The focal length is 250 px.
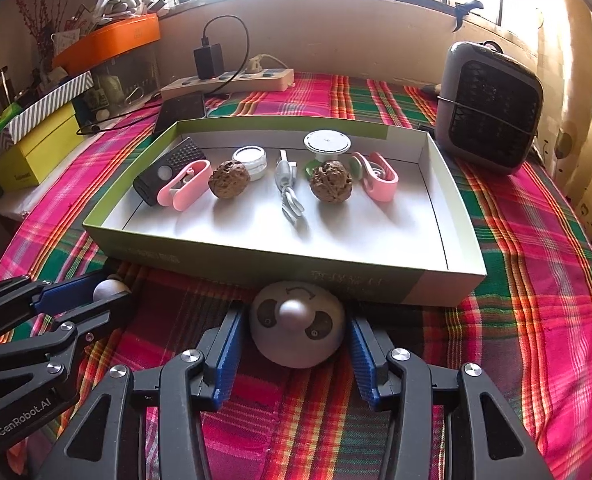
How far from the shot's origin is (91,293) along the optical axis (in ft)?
0.39

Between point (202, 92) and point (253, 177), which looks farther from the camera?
point (202, 92)

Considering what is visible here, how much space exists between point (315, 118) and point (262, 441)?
22.5cm

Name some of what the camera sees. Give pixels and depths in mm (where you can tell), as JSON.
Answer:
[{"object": "grey heater", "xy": [491, 108]}, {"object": "round white panda-faced gadget", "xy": [297, 323], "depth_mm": 100}, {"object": "box", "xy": [253, 255], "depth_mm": 111}]

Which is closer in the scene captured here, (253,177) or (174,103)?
(253,177)

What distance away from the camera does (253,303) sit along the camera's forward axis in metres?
0.11

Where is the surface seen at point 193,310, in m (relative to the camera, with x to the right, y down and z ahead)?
(-0.056, 0.039, 0.128)

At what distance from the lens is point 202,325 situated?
4.83 inches

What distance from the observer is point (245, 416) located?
93 mm

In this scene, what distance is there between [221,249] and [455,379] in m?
0.11

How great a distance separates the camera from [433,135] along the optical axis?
0.25 meters

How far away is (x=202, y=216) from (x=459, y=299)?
0.573 ft

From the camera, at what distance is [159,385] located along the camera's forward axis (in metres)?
0.06

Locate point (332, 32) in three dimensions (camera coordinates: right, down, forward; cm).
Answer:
(7.8, -42.9, 38.7)

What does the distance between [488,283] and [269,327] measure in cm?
14.2

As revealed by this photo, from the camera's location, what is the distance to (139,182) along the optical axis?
0.17m

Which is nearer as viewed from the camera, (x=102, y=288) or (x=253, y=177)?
(x=102, y=288)

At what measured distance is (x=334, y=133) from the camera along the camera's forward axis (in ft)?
0.59
